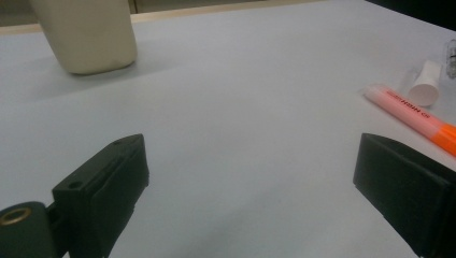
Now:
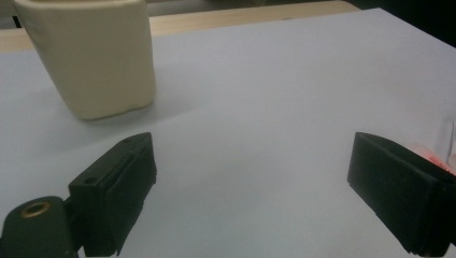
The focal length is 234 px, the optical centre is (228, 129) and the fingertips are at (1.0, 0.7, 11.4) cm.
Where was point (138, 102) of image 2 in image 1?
[120, 59]
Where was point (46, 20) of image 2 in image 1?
out of view
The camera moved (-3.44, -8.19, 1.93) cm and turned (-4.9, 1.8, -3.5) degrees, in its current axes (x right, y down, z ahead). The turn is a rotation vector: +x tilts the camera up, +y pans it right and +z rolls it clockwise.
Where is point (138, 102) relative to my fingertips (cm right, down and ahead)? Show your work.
Same point in image 1: (120, 59)
Lens distortion: small
Corrected for the turn = (120, 59) rotated by (4.9, -1.8, 3.5) degrees = (113, 28)
Shift in y = 28 − 102 = -74 px
Pixels from centre = 28 − 129 = -101 px
Depth = (focal length × move down − pixels from centre × move ahead) / shift = (234 × (-8.19) − (-101) × 1.93) / (-74) = (-1916.46 − (-194.93)) / (-74) = -1721.53 / (-74) = 23.3 cm
Right of the camera = (x − centre x) × depth / focal length = (138 − 228) × 23.3 / 234 = -9.0 cm
Down from the camera = (y − centre y) × depth / focal length = (102 − 129) × 23.3 / 234 = -2.7 cm
Offset = (right, down, depth) − fingertips = (-9.0, -2.7, 23.3) − (1.0, 0.7, 11.4) = (-10.0, -3.4, 11.9) cm
Between the fingers? no
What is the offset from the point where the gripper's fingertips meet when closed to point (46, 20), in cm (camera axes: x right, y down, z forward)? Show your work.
Same point in image 1: out of view, so can't triangulate
Depth ≈ 15.1 cm
Right of the camera ≈ -11.9 cm
Down from the camera ≈ -7.1 cm
Offset = (right, down, depth) − fingertips = (-11.9, -7.1, 15.1) − (1.0, 0.7, 11.4) = (-12.9, -7.8, 3.7) cm
Between the fingers? no
